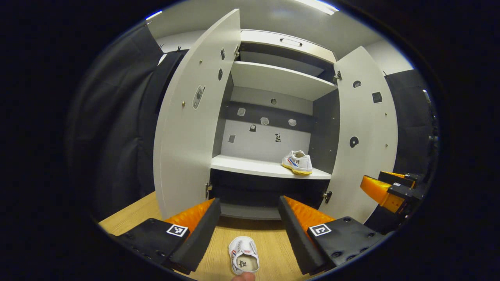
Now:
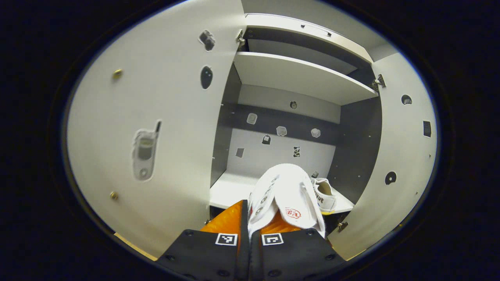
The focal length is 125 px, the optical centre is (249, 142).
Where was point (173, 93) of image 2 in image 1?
[206, 81]
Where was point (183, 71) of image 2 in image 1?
[210, 71]
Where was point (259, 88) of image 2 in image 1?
[247, 88]
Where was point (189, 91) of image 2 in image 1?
[211, 82]
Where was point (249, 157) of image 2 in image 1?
[239, 142]
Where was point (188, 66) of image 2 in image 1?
[212, 69]
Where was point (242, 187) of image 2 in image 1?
[235, 161]
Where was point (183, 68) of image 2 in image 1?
[210, 69]
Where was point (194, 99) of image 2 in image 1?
[212, 87]
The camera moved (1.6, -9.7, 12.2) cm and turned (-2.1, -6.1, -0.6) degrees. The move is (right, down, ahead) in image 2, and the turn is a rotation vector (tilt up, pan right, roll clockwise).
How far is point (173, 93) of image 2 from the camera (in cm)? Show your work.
Match in image 1: (206, 81)
Lens distortion: too large to triangulate
Depth by eye ≈ 10.8 cm
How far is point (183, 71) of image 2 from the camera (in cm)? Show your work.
Match in image 1: (210, 71)
Lens distortion: too large to triangulate
Depth by eye ≈ 10.8 cm
